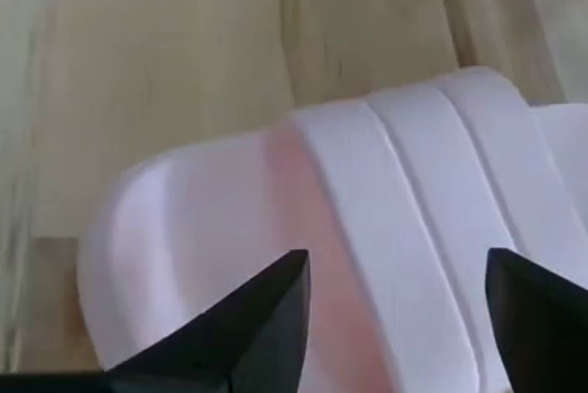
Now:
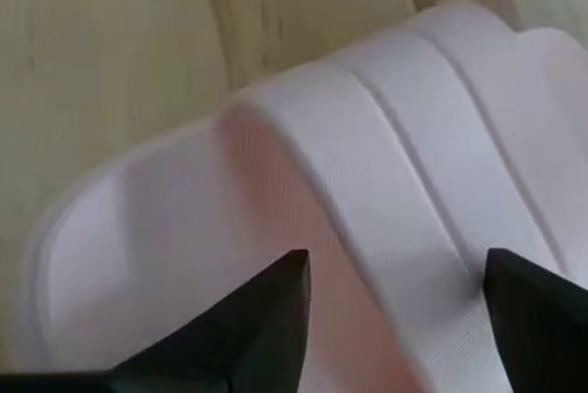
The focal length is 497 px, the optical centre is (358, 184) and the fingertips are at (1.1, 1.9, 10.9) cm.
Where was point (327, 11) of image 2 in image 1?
[378, 52]
